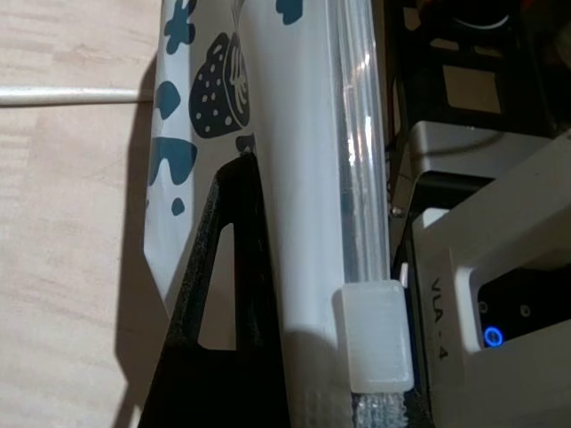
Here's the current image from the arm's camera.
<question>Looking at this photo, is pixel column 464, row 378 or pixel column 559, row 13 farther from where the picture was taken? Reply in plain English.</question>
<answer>Between pixel column 464, row 378 and pixel column 559, row 13, the one lying at greater depth is pixel column 559, row 13.</answer>
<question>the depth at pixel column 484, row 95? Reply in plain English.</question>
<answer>From the lens, pixel column 484, row 95 is about 58.2 cm away.</answer>
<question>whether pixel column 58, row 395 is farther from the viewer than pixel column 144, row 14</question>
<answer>No.</answer>
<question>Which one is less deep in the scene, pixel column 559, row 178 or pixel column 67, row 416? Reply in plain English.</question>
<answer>Of pixel column 559, row 178 and pixel column 67, row 416, the lower depth value goes to pixel column 67, row 416.</answer>
